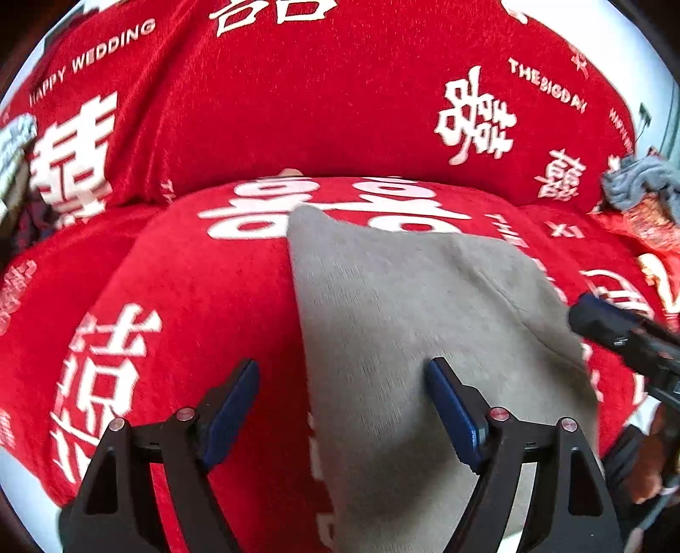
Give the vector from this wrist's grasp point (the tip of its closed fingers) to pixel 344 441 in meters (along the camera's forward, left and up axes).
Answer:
(-0.035, -0.001, -0.028)

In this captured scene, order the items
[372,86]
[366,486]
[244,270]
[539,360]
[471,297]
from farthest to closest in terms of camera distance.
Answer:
1. [372,86]
2. [244,270]
3. [471,297]
4. [539,360]
5. [366,486]

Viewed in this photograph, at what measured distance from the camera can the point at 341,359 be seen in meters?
0.120

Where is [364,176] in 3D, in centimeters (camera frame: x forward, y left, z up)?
(45.0, -4.1, 20.6)

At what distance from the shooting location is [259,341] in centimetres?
18.8

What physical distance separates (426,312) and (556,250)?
38.7 centimetres

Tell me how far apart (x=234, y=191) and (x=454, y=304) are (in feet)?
1.262

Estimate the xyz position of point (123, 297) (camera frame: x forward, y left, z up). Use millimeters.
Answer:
(210, 238, -8)

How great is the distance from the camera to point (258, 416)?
0.151 m

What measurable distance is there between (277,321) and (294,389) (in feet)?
0.193

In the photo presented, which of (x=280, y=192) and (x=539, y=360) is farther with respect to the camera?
(x=280, y=192)

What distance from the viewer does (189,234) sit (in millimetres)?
292

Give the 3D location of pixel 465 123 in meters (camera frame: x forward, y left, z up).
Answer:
(0.368, -0.222, 0.300)

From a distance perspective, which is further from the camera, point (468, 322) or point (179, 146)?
point (179, 146)

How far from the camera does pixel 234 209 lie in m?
0.341

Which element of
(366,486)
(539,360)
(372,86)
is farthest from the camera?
(372,86)

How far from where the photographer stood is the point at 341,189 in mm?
395

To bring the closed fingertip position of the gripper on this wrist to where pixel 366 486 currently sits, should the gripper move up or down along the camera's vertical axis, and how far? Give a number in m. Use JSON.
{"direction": "down", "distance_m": 0.044}

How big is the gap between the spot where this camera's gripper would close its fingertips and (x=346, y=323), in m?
0.018

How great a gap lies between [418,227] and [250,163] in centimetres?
29.8

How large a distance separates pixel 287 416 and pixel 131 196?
20.17 inches

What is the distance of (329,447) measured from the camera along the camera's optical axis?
97mm

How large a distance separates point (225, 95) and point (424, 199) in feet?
1.212

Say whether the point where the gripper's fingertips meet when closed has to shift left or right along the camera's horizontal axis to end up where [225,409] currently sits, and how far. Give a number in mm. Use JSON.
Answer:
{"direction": "left", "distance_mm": 40}

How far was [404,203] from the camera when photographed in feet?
1.210

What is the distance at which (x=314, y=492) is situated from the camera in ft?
0.407
